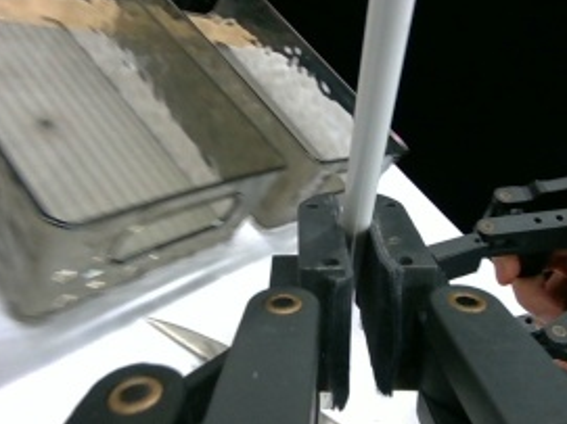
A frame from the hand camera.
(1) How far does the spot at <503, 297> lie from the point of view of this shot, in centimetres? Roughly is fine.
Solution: 47
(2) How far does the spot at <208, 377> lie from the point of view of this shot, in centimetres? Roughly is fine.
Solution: 7
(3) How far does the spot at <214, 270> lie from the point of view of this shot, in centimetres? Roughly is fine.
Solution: 30
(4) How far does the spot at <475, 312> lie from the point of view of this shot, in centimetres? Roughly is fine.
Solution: 7
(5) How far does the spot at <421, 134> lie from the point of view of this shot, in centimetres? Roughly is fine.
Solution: 108
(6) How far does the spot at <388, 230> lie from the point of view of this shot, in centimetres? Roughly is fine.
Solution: 9
